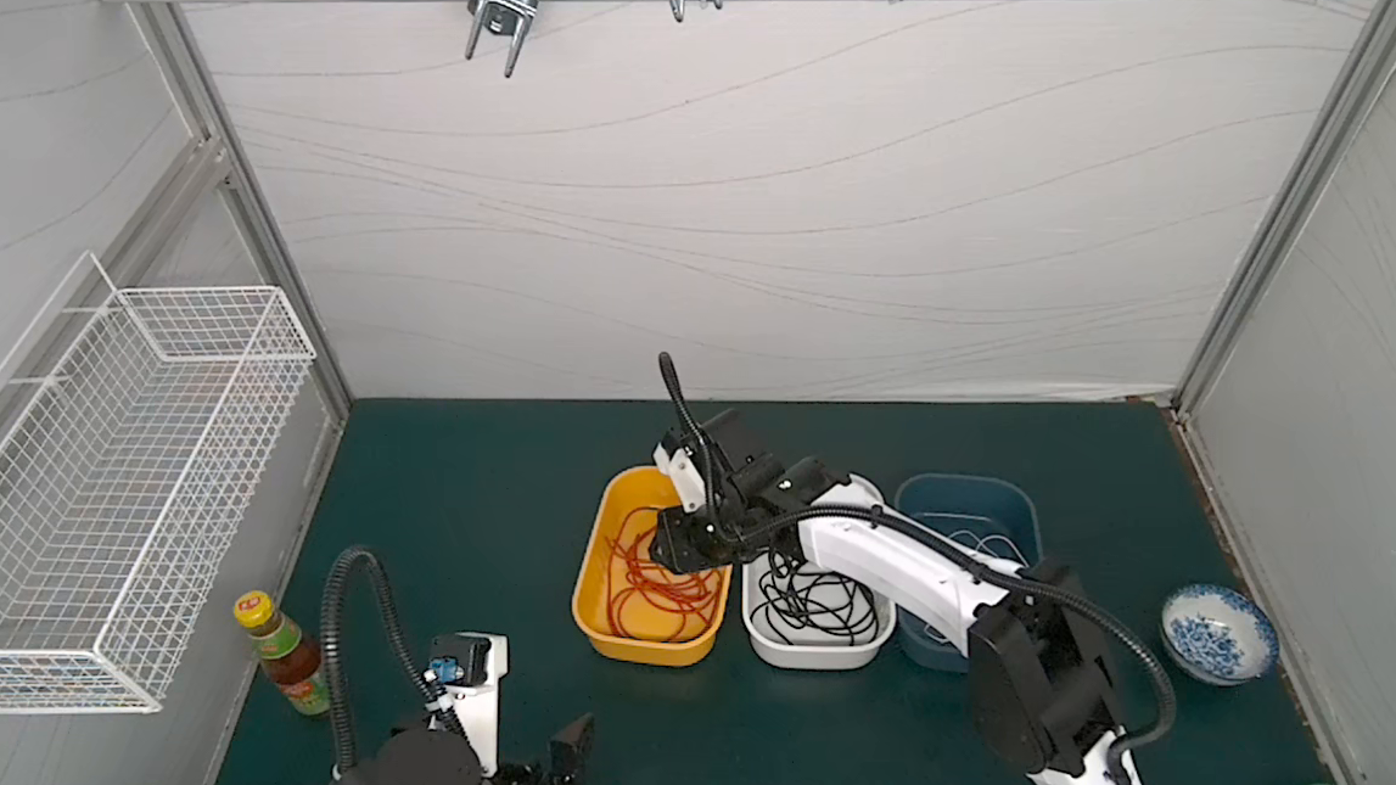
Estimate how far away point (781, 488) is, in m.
0.744
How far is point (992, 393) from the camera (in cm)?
127.2
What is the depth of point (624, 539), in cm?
107.8
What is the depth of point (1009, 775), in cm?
61.8
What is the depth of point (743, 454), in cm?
78.5
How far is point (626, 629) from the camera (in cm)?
100.2
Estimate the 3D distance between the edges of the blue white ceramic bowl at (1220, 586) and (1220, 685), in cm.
10.9
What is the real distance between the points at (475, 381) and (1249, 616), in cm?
100.0
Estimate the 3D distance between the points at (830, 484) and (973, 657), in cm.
20.5
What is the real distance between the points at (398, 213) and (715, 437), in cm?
53.4
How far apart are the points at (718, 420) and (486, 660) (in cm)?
30.6
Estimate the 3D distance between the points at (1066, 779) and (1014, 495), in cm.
49.8
